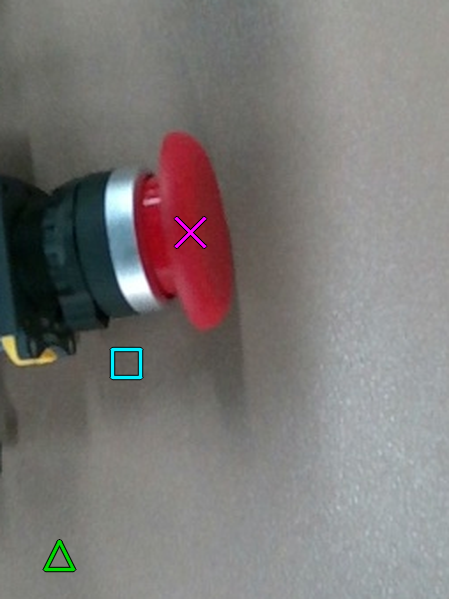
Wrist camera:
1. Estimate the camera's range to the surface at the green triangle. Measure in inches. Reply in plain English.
Looks like 6.2 inches.
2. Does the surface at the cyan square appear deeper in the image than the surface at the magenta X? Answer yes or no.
Yes.
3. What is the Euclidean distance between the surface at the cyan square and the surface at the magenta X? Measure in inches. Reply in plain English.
They're about 1.6 inches apart.
